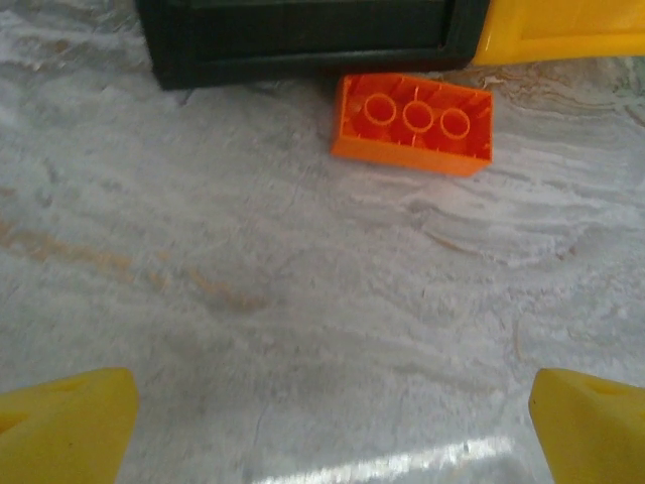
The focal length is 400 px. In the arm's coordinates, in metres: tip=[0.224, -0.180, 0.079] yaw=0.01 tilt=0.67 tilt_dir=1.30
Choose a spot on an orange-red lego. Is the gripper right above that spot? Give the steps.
Orange-red lego: at (408, 121)
Where the gripper would land: (297, 362)
Gap right in the picture: about 0.041 m
Gap up in the picture: about 0.097 m
Picture right, in the arm's axes = (cos(yaw), sin(yaw)) = (cos(0.01), sin(0.01)) = (1.000, 0.010)
Picture up, in the arm's axes = (-sin(yaw), cos(yaw)) = (-0.010, 1.000)
Move = gap right * picture right + gap up * picture up = 0.041 * (1.000, 0.010) + 0.097 * (-0.010, 1.000) = (0.040, 0.097) m
New position = tip + move = (0.224, -0.180) + (0.040, 0.097) = (0.264, -0.083) m
Length of the move = sqrt(0.040^2 + 0.097^2) = 0.105 m
Lined up (within 0.02 m)? 0.105 >= 0.02, so no
